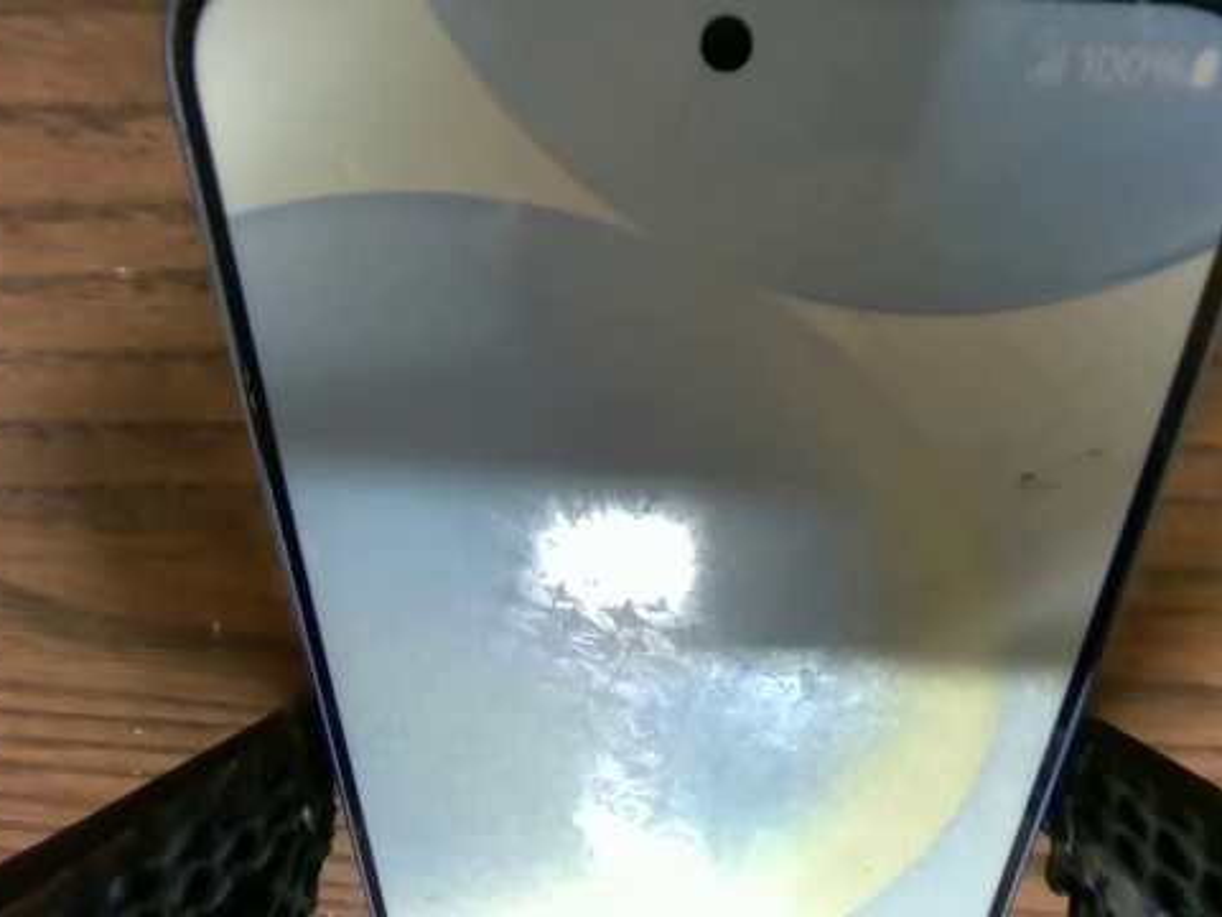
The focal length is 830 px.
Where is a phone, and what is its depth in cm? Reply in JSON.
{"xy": [726, 289], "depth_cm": 6.2}
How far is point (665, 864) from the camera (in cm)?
9.3
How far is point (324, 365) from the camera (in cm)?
6.5
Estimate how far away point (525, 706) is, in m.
0.082
